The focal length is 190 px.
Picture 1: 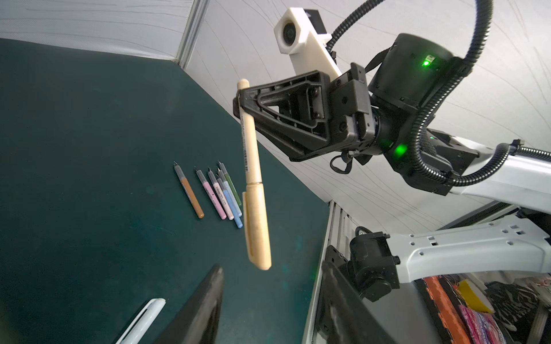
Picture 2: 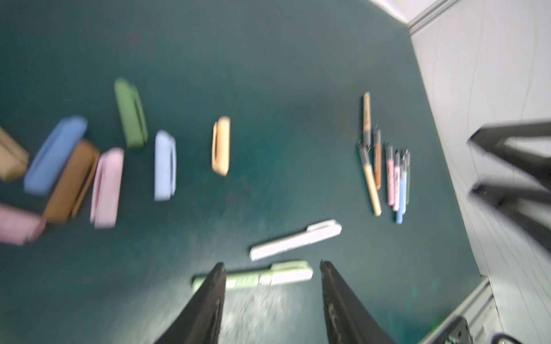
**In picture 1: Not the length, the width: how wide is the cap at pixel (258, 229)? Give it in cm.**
1.7 centimeters

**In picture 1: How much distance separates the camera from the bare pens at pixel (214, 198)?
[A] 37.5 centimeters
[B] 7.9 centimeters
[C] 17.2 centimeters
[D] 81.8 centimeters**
[A] 37.5 centimeters

